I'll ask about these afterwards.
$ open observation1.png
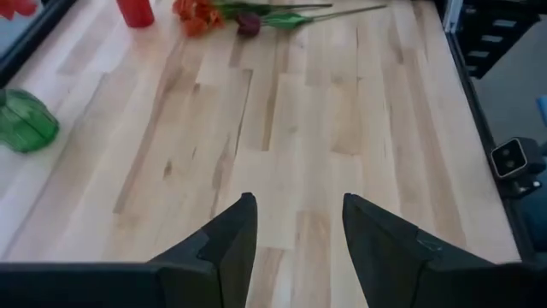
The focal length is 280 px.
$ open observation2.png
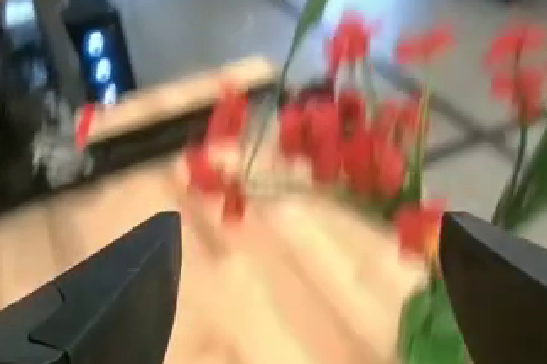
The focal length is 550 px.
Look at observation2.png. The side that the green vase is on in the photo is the right.
